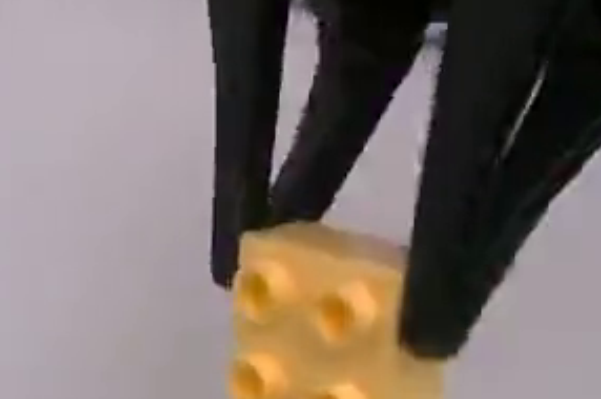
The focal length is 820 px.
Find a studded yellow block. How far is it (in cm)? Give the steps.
Location: (330, 362)
Opposite edges: (230, 363), (443, 380)
Apparent size = sqrt((443 - 230)^2 + (380 - 363)^2) = 214 px
Actual size ≈ 3.6 cm
Depth = focal length * actual size / apparent size = 820 * 3.6 / 214 = 13.8 cm
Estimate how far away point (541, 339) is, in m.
0.395
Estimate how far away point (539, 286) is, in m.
0.416
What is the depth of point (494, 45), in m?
0.116
